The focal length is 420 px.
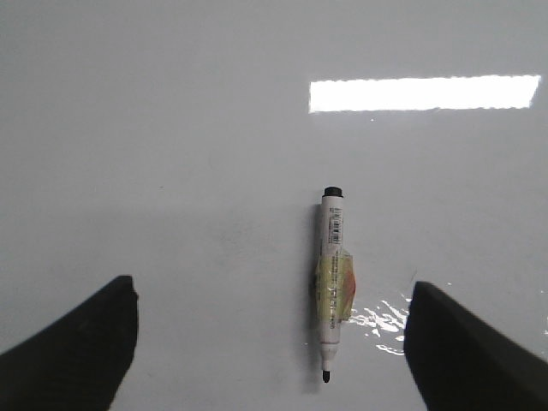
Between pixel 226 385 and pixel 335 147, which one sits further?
pixel 335 147

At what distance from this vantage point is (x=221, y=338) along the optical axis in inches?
12.37

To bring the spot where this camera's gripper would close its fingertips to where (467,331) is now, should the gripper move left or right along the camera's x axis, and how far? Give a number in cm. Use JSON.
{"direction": "right", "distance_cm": 4.0}

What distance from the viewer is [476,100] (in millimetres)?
345

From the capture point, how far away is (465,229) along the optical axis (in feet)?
1.067

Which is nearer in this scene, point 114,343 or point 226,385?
point 114,343

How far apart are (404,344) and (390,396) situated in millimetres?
216

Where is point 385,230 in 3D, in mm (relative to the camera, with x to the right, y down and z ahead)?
(86, 33, 326)

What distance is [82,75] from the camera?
0.354m

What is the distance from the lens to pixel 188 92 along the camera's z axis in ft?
1.152

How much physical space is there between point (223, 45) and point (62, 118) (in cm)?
14.4

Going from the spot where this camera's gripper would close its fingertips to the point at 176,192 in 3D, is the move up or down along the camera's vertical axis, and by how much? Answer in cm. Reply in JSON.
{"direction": "up", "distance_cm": 3.0}

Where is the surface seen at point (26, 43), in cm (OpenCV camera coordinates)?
(-20.9, -12.2, 35.9)

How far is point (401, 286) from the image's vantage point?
31.7 centimetres

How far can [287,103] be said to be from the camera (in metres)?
0.349

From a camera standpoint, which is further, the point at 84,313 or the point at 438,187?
the point at 438,187

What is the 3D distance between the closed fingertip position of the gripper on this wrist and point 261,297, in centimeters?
20.9

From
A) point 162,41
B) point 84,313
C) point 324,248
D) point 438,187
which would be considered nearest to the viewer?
point 84,313

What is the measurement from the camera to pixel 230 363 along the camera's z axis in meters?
0.311

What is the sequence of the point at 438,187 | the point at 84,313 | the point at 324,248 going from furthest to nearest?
1. the point at 438,187
2. the point at 324,248
3. the point at 84,313

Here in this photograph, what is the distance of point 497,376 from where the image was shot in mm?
76

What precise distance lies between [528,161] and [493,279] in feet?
0.321

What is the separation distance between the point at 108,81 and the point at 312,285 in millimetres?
235

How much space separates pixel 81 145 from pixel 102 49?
0.279ft

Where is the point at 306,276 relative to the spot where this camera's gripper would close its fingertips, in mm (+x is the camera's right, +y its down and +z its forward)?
(25, 34, 205)

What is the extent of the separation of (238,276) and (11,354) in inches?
9.87

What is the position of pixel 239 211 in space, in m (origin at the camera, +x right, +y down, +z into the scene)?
(-0.028, 0.018, 0.332)
